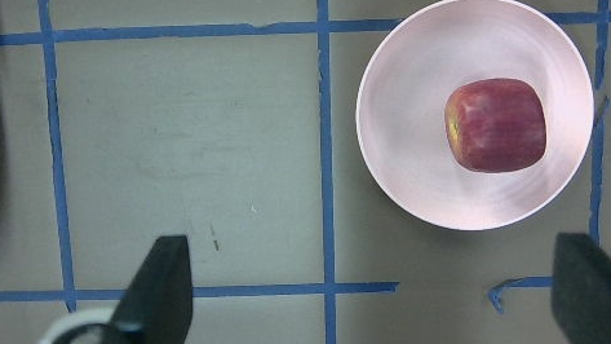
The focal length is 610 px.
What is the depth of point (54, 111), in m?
0.53
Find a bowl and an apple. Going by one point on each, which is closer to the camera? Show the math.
Bowl: at (464, 40), depth ≈ 51.0 cm
Apple: at (495, 124), depth ≈ 44.6 cm
Depths: 44.6 < 51.0
Closer: apple
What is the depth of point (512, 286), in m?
0.55
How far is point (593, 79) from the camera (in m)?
0.52
